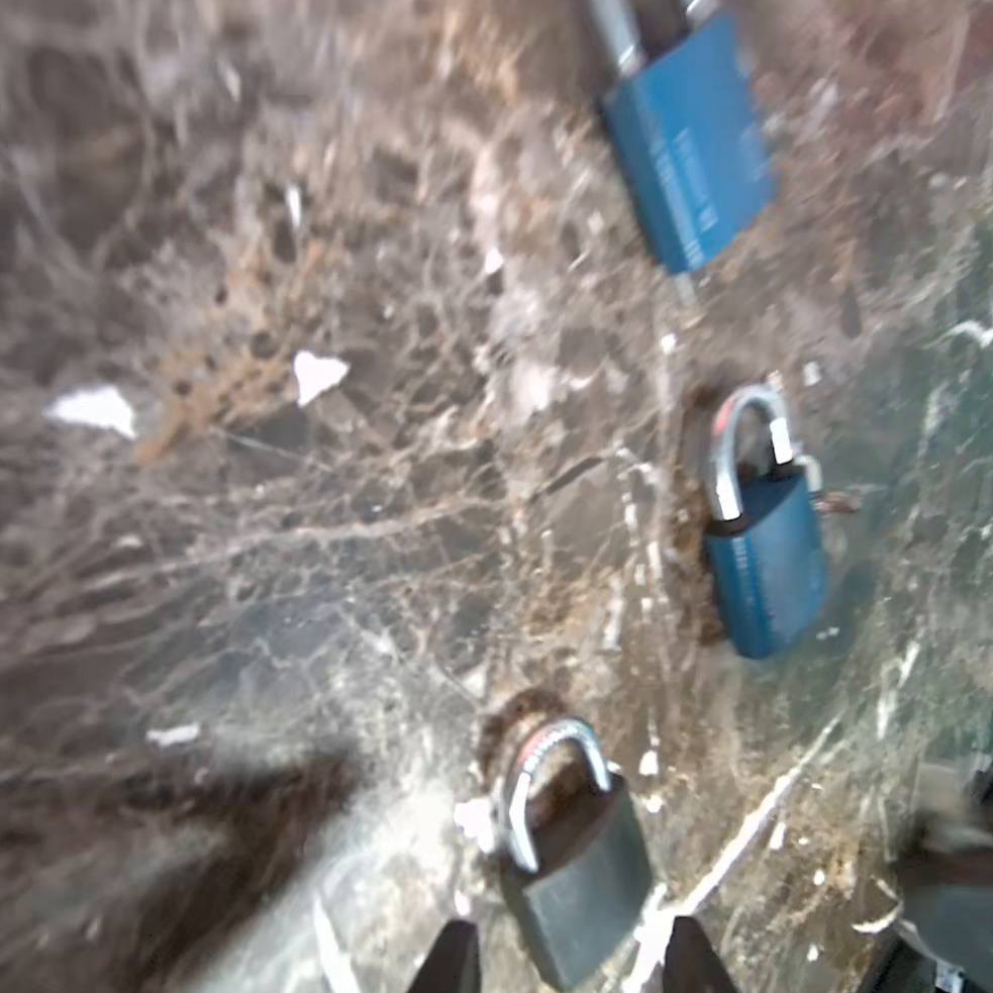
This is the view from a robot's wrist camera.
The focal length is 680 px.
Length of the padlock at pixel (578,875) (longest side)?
2.0 in
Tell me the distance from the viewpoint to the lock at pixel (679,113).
5.0 in
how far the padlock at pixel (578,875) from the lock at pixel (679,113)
5.4 in
